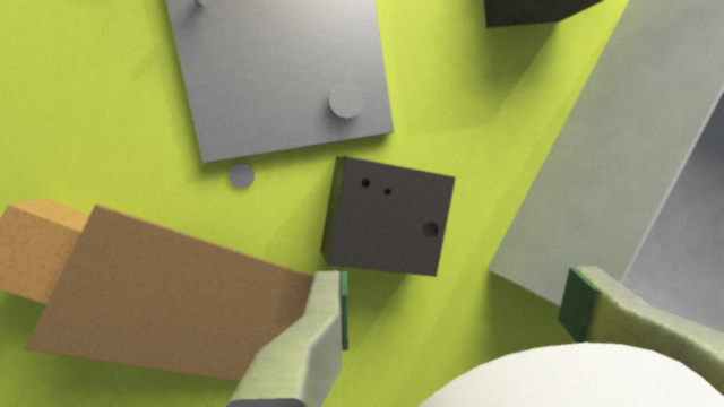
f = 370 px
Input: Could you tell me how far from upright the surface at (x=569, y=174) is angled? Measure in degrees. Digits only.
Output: 0
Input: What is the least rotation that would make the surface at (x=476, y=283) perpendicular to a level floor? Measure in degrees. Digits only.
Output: 90
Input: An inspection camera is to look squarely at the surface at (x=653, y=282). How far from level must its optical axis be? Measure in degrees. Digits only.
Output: 90
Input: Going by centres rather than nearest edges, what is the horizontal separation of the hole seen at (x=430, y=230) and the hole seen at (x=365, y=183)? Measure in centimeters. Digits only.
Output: 6
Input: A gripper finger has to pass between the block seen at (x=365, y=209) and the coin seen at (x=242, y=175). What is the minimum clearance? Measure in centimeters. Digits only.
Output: 6
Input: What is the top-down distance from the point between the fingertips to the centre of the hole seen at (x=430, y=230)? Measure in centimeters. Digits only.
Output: 5
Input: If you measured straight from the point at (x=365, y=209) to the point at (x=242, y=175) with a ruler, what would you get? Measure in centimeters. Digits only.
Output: 10
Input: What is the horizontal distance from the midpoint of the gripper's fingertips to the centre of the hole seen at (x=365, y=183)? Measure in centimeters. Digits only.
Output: 3
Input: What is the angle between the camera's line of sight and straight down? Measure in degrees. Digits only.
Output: 15
